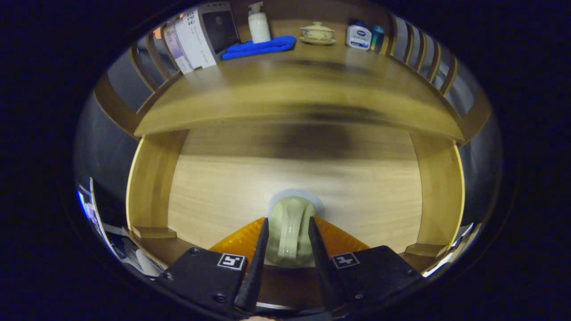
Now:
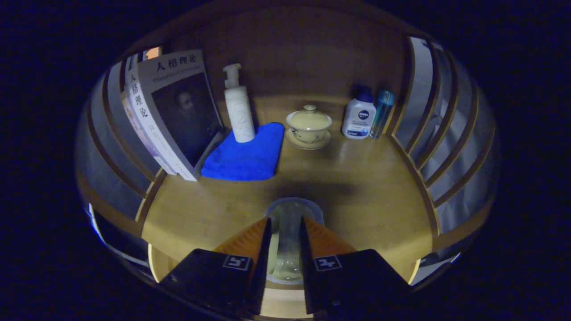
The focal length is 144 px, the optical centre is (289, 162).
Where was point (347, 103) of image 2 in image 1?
[347, 27]
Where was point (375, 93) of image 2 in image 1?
[368, 25]
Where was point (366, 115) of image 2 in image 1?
[364, 34]
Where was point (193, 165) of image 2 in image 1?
[216, 52]
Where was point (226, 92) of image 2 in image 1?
[250, 15]
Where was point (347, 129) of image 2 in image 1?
[350, 41]
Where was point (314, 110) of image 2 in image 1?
[321, 24]
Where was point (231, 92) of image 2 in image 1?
[253, 15]
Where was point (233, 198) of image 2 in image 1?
[254, 62]
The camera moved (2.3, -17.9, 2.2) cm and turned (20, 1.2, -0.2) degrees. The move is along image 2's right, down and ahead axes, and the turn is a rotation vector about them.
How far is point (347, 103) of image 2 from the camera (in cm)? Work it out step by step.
Same point in image 1: (347, 27)
Lens distortion: too large to triangulate
Depth ≈ 26.1 cm
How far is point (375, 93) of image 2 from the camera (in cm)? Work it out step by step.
Same point in image 1: (368, 25)
Lens distortion: too large to triangulate
Depth ≈ 23.0 cm
